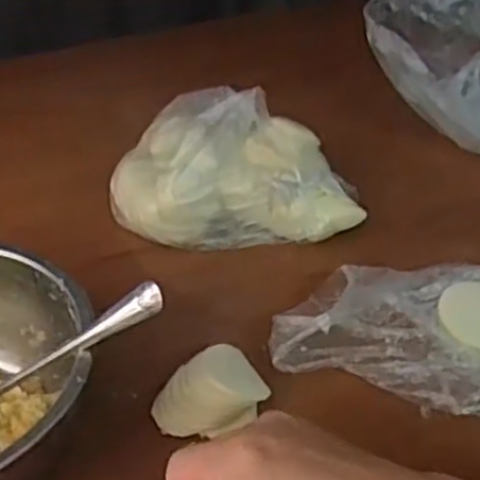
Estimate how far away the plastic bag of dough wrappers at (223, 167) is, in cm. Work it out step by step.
Endpoints: (111, 209), (367, 211)
Actual span ≈ 19.4 cm
Apparent span = √((367 - 111)² + (211 - 209)²) = 256 px
Focal length ≈ 770 px
Depth = focal length · actual span / apparent span = 770 · 19.4 / 256 = 58.4 cm
